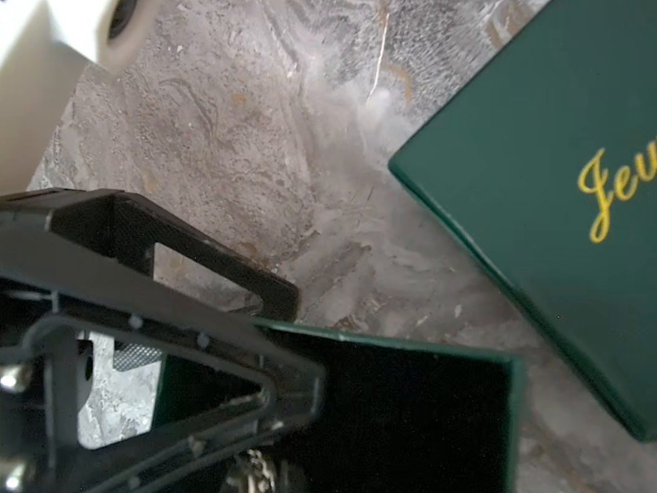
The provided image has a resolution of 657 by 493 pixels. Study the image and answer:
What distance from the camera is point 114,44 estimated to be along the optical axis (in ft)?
0.330

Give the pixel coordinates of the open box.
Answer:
[417, 434]

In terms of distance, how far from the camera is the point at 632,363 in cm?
9.7

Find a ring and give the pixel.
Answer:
[261, 492]

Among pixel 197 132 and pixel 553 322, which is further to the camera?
pixel 197 132

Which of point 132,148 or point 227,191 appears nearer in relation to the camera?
point 227,191

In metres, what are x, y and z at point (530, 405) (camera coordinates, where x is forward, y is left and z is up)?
(0.134, -0.059, -0.045)

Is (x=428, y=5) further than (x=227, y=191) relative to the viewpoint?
No

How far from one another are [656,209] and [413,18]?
0.339 feet

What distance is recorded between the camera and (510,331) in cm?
13.8

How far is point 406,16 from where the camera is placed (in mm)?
164

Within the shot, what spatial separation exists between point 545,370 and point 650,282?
45mm

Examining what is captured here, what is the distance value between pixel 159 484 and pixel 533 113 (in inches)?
4.62

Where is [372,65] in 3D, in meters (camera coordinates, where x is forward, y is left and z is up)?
(0.166, -0.016, 0.065)

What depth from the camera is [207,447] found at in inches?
3.41

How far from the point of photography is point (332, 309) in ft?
0.526

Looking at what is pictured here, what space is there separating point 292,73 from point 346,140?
0.132 feet

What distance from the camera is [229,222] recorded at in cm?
18.2

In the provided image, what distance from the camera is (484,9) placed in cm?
15.3
